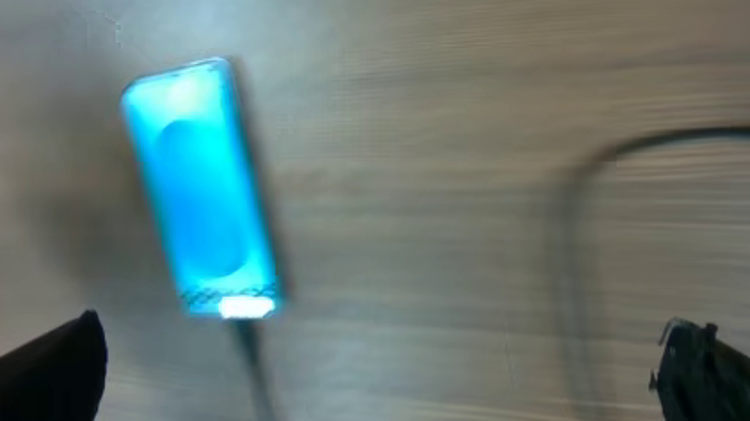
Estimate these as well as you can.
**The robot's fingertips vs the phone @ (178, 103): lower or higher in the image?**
Lower

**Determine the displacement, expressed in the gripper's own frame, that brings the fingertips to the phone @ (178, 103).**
11.5cm to the left, 4.3cm down, 22.5cm forward

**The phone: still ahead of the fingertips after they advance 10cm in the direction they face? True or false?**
True

